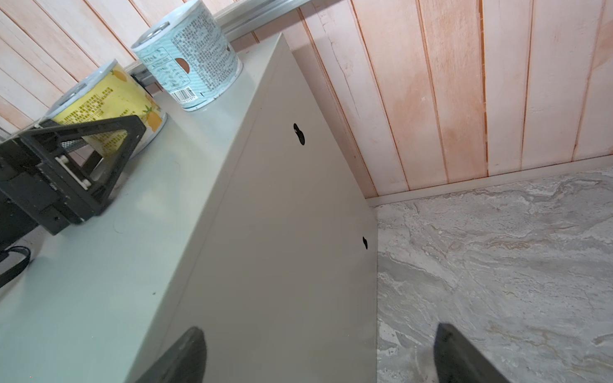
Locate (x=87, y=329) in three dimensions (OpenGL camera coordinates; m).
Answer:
(-0.110, -0.065, -0.146)

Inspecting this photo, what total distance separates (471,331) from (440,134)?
0.28 metres

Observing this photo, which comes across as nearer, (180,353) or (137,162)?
(180,353)

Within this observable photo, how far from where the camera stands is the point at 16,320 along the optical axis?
0.622 feet

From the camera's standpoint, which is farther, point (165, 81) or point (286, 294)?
point (165, 81)

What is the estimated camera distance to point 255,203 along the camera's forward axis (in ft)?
0.66

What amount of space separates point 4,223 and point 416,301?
1.481ft

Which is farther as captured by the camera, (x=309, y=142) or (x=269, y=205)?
(x=309, y=142)

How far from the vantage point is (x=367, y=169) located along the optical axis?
54.0 centimetres

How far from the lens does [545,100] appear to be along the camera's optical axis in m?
0.38

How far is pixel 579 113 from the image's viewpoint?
1.265ft

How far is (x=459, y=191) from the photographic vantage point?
48.4 centimetres

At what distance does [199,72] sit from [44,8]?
15.03 inches

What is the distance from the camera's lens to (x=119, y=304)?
146mm

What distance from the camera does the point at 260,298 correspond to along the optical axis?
0.19 meters

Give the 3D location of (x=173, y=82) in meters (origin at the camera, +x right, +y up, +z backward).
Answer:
(-0.119, 0.092, -0.251)

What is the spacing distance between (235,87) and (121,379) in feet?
0.69

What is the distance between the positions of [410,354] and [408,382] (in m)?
0.03

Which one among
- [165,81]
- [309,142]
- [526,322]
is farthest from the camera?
[526,322]

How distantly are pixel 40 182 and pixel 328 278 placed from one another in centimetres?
24.5

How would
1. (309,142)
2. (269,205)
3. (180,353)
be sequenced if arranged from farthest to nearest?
(309,142) > (269,205) > (180,353)

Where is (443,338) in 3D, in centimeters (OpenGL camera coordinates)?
(4.4, -4.4, -8.9)

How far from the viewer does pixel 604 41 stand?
31.9cm
